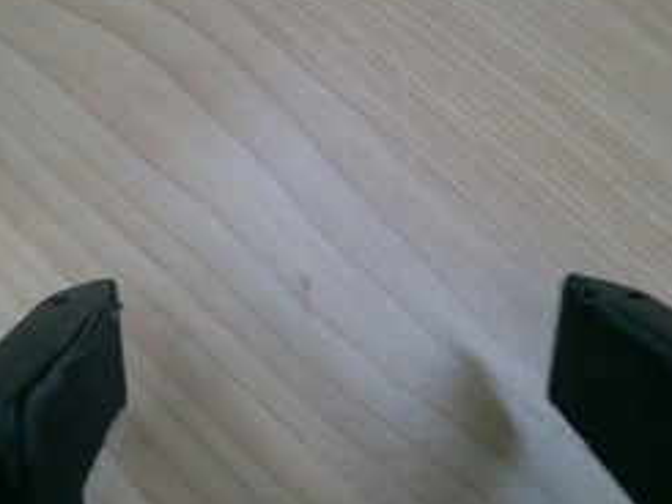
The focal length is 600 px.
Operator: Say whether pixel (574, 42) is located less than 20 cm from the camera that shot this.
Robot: Yes.
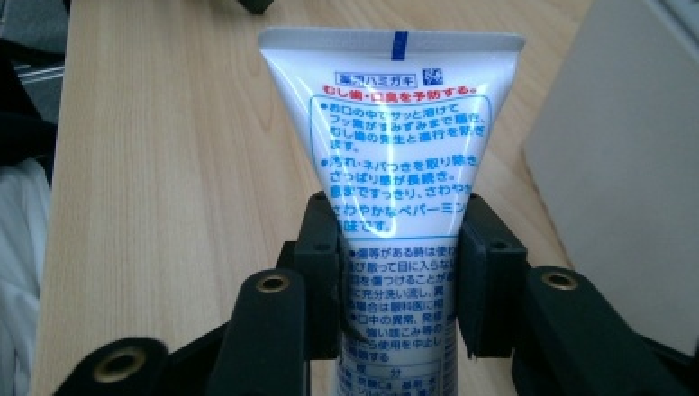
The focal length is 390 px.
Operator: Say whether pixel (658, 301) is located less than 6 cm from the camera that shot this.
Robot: No.
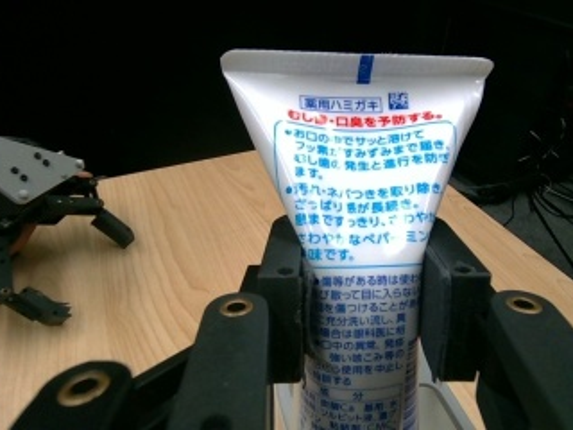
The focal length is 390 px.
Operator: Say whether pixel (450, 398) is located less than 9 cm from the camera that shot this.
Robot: No.
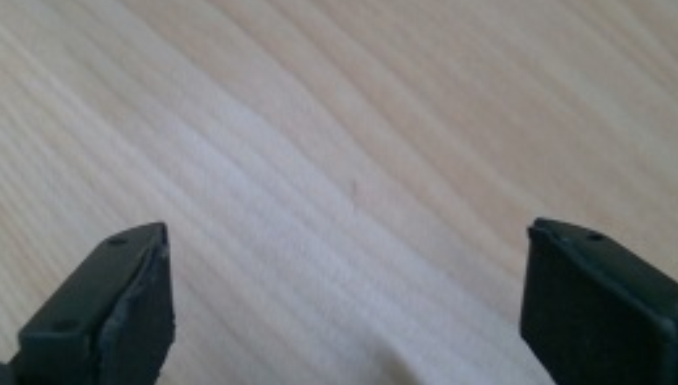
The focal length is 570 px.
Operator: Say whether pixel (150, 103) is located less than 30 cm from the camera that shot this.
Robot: Yes.
